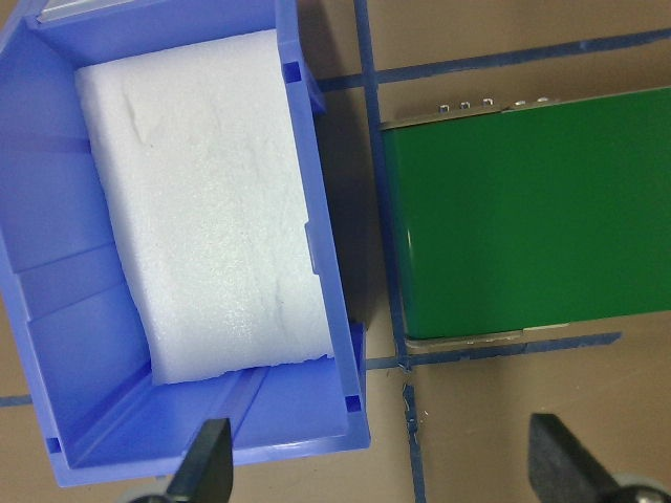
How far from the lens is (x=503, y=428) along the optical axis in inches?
16.96

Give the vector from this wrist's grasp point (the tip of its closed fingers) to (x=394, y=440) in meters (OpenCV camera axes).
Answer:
(0.038, 0.112, 0.278)

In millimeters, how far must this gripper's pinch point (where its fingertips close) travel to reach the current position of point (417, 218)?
194

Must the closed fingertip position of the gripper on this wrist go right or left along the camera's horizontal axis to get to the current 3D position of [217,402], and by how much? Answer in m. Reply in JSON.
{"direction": "left", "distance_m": 0.102}

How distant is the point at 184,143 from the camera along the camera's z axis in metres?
0.373

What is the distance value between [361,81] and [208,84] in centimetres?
11.9

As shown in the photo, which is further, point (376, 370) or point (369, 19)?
point (376, 370)

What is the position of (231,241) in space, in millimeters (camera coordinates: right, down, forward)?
(-84, -9, 382)

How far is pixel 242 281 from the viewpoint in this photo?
387 millimetres

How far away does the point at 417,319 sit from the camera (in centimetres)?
34.3

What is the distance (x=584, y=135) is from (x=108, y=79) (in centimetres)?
34.4

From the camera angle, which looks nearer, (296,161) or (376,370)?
(296,161)

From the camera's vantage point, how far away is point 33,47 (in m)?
0.332

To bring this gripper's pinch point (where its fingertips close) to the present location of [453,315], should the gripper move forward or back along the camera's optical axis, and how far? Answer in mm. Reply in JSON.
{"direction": "forward", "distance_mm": 180}

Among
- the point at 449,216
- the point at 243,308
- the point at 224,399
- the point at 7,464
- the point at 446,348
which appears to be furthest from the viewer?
the point at 7,464

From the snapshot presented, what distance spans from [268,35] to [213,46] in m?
0.043

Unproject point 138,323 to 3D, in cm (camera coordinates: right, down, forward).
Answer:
(-16.5, 5.8, 40.3)

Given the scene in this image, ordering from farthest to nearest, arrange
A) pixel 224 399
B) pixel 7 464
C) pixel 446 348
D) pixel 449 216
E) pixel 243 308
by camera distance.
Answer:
pixel 7 464, pixel 446 348, pixel 243 308, pixel 224 399, pixel 449 216

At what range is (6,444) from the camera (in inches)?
18.18

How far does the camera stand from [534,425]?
141mm

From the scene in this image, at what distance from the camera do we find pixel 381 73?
0.386 metres

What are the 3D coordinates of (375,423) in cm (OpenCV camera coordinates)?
(3.4, 15.3, 43.7)

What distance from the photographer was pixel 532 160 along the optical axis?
1.054ft

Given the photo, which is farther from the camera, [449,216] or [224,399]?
[224,399]

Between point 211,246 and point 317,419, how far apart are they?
15.8cm

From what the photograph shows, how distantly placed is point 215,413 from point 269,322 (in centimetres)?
8.1

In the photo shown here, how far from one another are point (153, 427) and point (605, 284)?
32.9 cm
